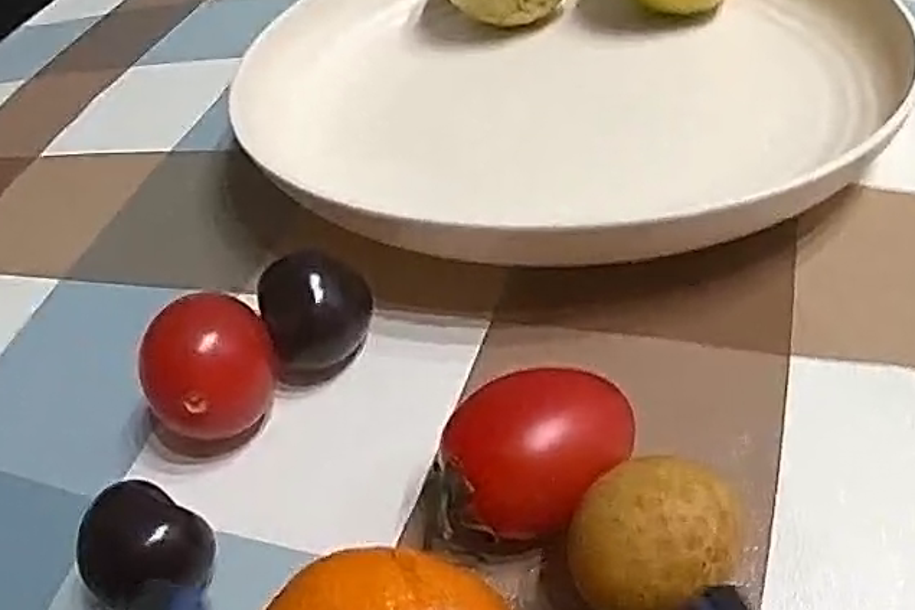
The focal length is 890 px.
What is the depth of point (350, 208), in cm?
18.8
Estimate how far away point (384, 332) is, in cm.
20.0
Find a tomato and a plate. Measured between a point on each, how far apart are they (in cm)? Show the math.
Tomato: at (532, 437), depth: about 14.2 cm
Plate: at (613, 131), depth: about 23.4 cm
Offset in the image plane: about 8.5 cm
Depth offset = 23.4 - 14.2 = 9.2 cm
Distance = sqrt(offset in the image plane^2 + depth offset^2) = sqrt(8.5^2 + 9.2^2) = 12.5 cm
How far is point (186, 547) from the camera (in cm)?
14.8
